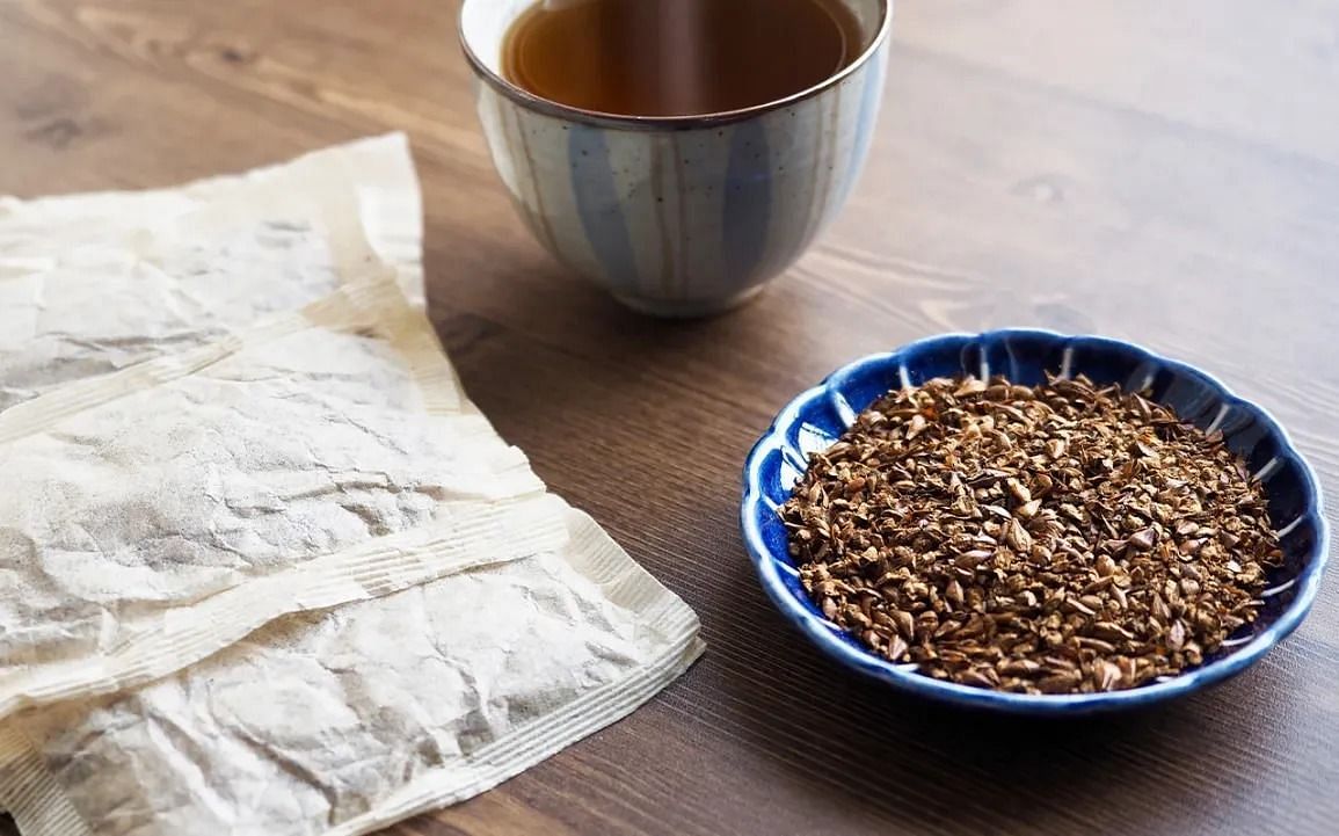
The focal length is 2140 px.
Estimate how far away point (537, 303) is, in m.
0.456
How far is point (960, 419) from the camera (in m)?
0.394
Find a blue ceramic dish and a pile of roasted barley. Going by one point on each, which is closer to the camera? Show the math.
Blue ceramic dish: at (1027, 366), depth: about 40.8 cm
Pile of roasted barley: at (1030, 533), depth: about 36.8 cm
Depths: 36.8 < 40.8
Answer: pile of roasted barley
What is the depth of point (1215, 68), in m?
0.507
